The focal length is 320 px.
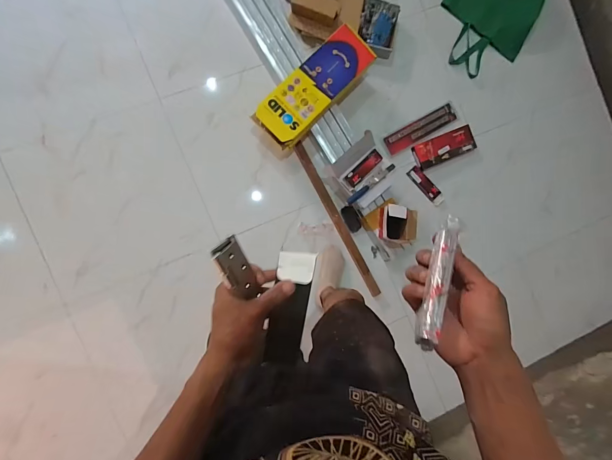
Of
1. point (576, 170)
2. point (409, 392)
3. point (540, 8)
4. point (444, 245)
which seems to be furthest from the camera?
point (576, 170)

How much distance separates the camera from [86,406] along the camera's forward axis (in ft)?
3.774

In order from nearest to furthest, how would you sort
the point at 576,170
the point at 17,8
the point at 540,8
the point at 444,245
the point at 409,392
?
1. the point at 444,245
2. the point at 409,392
3. the point at 17,8
4. the point at 540,8
5. the point at 576,170

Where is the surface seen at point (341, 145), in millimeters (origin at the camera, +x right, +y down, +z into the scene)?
(137, -327, 1238)

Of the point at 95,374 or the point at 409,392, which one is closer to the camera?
the point at 409,392

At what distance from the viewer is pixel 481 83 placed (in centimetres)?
139.1

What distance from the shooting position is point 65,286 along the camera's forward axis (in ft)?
3.801

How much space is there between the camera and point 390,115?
1322 mm

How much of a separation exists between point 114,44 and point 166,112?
0.287m

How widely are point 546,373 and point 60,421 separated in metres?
1.924

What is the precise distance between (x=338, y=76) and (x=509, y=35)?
31.90 inches

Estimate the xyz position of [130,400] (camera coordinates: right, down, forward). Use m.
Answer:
(-0.636, 0.615, 1.153)

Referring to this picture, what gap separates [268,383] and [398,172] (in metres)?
1.101

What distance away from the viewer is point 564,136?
4.652 feet

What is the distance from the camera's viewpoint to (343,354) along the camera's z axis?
0.557m

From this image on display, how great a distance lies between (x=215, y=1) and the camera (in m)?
1.219

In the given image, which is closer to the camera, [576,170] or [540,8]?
[540,8]

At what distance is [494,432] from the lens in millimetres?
313

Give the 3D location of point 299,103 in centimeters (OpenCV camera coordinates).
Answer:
(-2.2, -44.9, 113.0)

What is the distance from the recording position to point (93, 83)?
1.129 meters

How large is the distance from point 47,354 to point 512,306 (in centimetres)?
196.5

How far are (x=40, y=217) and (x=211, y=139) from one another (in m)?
0.664

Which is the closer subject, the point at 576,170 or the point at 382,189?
the point at 382,189
